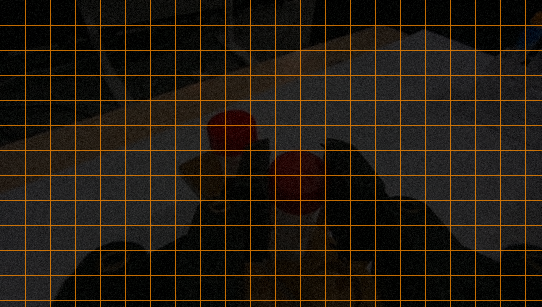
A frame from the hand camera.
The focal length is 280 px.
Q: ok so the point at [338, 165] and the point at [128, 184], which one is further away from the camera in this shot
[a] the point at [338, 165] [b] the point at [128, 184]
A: b
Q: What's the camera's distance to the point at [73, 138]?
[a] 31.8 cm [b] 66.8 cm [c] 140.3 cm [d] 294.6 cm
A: a
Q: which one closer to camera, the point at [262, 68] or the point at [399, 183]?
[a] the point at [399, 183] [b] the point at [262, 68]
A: a
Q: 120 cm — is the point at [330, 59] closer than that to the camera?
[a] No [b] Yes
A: b
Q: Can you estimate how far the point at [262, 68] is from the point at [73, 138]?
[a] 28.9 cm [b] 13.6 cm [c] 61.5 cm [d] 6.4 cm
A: a
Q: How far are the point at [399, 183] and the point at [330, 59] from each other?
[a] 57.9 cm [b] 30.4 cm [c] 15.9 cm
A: b
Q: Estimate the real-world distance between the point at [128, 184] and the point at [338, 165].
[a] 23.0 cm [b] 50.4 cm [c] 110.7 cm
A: a
